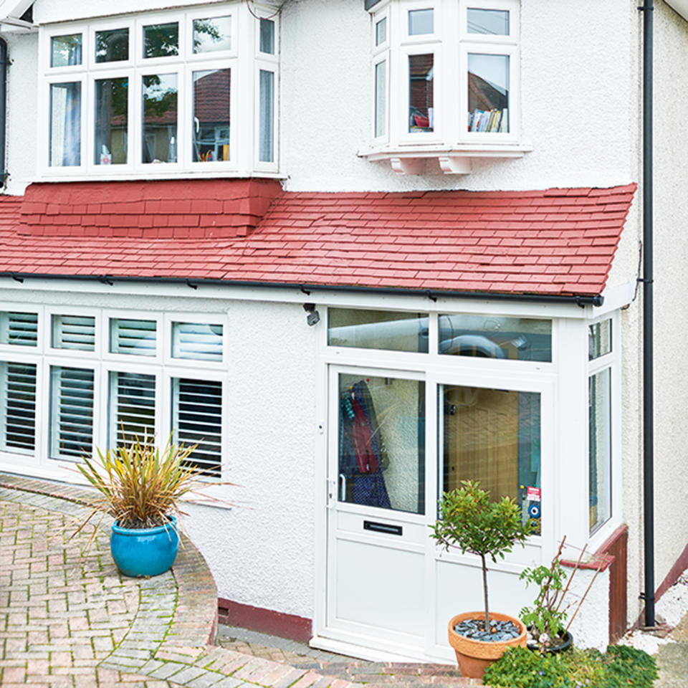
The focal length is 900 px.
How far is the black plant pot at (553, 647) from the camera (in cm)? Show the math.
Opposite edges: (527, 642), (572, 642)
Actual size: about 34.1 cm
Size in pixels = 572 - 527 = 45 px
Distance = focal length * actual size / size in pixels = 900 * 34.1 / 45 = 682.0 cm
